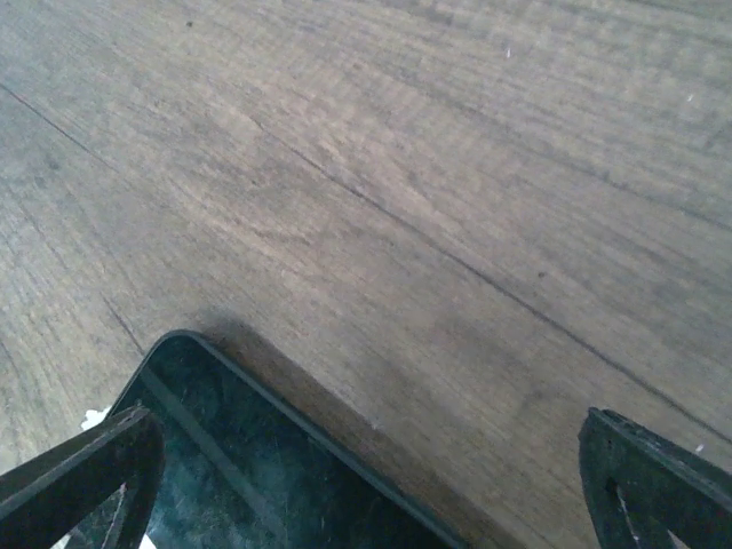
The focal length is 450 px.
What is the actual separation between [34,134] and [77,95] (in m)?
0.027

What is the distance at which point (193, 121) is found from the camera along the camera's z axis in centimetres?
18.1

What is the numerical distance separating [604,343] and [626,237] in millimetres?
31

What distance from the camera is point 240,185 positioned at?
0.543 ft

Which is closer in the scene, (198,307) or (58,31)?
(198,307)

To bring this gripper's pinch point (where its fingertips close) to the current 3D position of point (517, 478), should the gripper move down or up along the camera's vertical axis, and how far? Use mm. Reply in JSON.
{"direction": "down", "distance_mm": 19}

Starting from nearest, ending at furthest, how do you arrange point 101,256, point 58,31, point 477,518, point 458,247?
point 477,518
point 458,247
point 101,256
point 58,31

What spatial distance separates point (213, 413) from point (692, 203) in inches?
5.85

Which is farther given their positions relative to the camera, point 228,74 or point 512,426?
point 228,74

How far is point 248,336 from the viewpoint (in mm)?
147

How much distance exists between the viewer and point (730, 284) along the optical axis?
0.372ft

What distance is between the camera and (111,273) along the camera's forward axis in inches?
6.75

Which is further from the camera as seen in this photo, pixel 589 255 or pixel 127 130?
pixel 127 130

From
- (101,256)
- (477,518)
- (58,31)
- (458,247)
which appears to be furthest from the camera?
(58,31)

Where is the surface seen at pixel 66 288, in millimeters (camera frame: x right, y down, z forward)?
(-118, 6, 176)

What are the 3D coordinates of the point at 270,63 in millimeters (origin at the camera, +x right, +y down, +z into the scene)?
(-38, -85, 179)

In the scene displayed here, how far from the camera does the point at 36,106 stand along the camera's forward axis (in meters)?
0.213

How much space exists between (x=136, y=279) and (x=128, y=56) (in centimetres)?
11.2

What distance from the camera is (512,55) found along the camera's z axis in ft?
0.490

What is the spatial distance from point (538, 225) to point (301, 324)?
0.079m

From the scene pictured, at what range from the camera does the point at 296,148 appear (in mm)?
163

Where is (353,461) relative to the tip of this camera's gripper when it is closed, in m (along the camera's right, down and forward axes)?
(-0.004, 0.016, 0.024)

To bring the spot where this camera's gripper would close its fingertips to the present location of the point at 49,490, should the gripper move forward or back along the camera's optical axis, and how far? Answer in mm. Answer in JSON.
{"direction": "back", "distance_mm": 33}

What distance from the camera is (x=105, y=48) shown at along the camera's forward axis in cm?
21.1

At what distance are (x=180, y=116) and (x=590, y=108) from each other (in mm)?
155

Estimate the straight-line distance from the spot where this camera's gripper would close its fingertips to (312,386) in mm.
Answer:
45

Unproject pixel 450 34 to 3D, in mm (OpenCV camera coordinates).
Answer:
(31, -86, 159)
